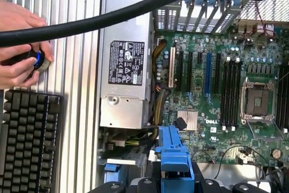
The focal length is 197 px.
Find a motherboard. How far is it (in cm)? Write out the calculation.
Position in the image: (234, 86)
Endpoints: (226, 162), (229, 30)
Apparent span = sqrt((229 - 226)^2 + (162 - 30)^2) = 132 px
Physical span: about 29.9 cm
Distance = focal length * physical span / apparent span = 197 * 29.9 / 132 = 44.6 cm
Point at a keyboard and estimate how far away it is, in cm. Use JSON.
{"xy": [27, 152], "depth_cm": 43.2}
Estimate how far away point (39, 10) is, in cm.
46.3
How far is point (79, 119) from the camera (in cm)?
46.6
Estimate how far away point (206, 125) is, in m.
0.444
